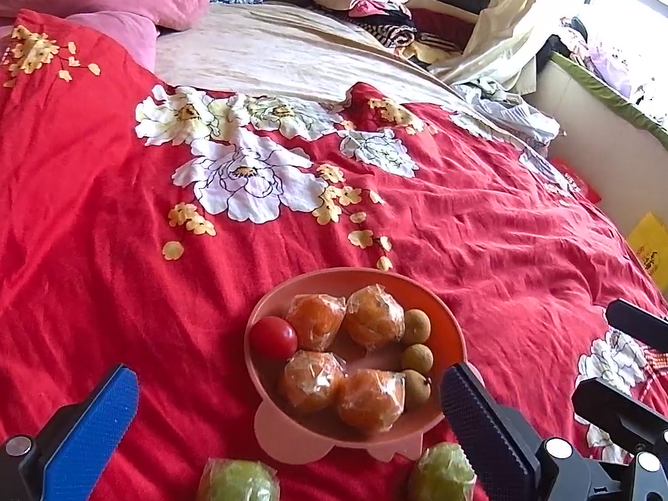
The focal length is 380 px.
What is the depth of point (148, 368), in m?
0.219
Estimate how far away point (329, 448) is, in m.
0.194
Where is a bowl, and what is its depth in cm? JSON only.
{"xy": [292, 437], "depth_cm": 19.7}
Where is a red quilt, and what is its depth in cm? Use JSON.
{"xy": [112, 213], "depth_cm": 30.2}
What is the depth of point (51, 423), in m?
0.074
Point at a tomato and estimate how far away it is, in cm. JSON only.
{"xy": [272, 335], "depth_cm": 22.7}
